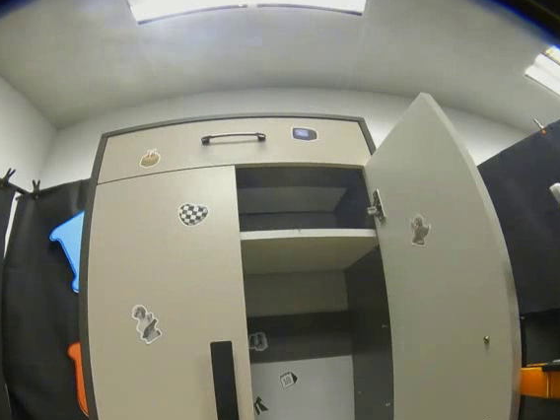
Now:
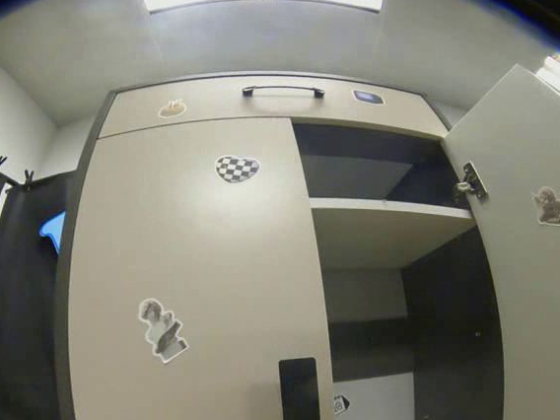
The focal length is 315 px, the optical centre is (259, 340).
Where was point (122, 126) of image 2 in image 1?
[114, 174]
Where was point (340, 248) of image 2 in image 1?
[285, 260]
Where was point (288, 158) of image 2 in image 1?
[229, 203]
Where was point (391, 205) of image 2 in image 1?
[305, 232]
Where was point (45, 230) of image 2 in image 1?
[55, 235]
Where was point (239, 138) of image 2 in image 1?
[195, 187]
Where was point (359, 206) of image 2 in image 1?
[278, 235]
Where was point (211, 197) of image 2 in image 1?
[174, 237]
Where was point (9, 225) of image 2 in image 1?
[21, 230]
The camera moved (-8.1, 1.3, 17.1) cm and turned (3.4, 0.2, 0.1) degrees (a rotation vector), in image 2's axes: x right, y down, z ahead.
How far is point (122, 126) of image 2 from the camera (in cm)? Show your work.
Match in image 1: (114, 174)
Lens distortion: too large to triangulate
Depth ≈ 29.0 cm
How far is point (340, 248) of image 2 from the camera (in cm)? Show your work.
Match in image 1: (285, 260)
Lens distortion: too large to triangulate
Depth ≈ 45.9 cm
